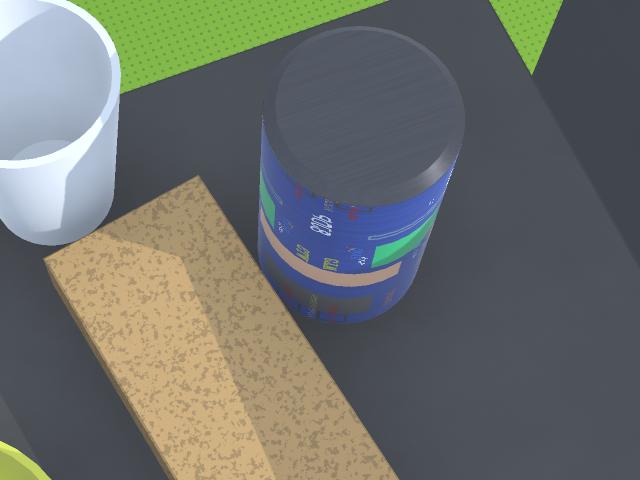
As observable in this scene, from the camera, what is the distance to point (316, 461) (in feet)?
1.508

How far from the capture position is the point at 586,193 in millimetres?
541

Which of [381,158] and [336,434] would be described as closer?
[381,158]

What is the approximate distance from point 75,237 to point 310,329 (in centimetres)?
10.2

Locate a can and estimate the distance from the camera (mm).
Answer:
(353,169), 402 mm

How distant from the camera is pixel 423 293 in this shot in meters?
0.519

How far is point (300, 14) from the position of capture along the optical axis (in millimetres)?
1480

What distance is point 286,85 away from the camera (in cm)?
41.3

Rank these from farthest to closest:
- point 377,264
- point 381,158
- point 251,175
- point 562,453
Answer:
point 251,175
point 562,453
point 377,264
point 381,158

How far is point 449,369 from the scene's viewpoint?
1.663 ft

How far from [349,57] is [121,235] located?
0.411 feet

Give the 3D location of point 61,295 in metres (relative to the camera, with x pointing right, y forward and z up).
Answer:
(-0.101, 0.498, -0.022)

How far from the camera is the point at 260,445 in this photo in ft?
1.512

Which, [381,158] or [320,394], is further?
[320,394]

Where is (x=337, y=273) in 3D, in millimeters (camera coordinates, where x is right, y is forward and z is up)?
(6, 457, -12)

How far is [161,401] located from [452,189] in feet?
0.514

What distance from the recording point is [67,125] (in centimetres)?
52.1

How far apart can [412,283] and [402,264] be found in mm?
56
